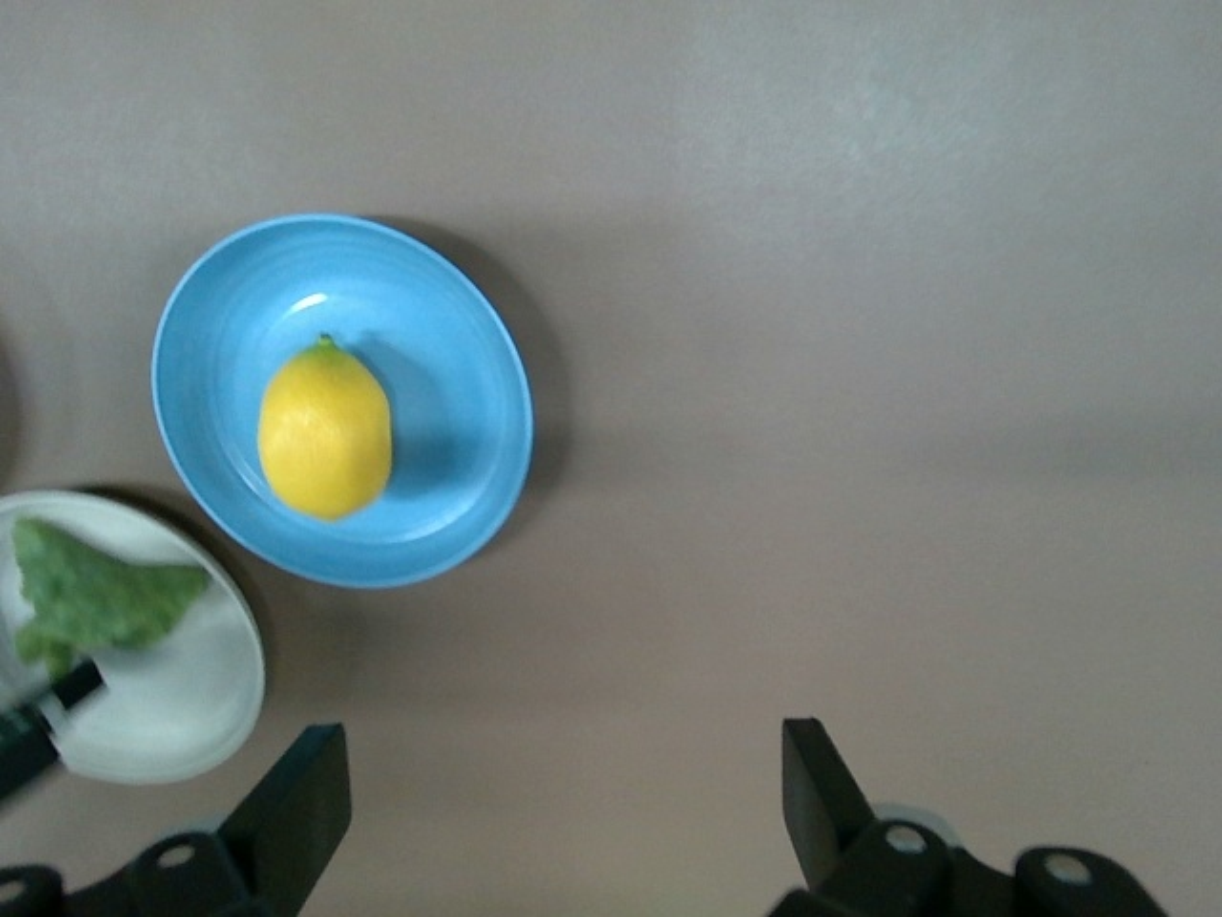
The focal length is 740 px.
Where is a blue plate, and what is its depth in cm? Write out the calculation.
Position in the image: (287, 281)
Edges: (200, 259), (484, 543)
Size in pixels = sqrt((484 - 200)^2 + (543 - 259)^2) = 402 px
Actual size ≈ 19.8 cm
Depth = focal length * actual size / size in pixels = 740 * 19.8 / 402 = 36.4 cm
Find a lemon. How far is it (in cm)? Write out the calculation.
Position in the image: (325, 411)
Edges: (272, 382), (381, 491)
Size in pixels = sqrt((381 - 272)^2 + (491 - 382)^2) = 154 px
Actual size ≈ 7.3 cm
Depth = focal length * actual size / size in pixels = 740 * 7.3 / 154 = 35.1 cm
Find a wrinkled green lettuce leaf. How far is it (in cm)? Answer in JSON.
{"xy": [96, 600], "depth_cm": 42.2}
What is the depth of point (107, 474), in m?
0.427
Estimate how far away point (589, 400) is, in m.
0.395
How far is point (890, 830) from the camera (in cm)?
10.7
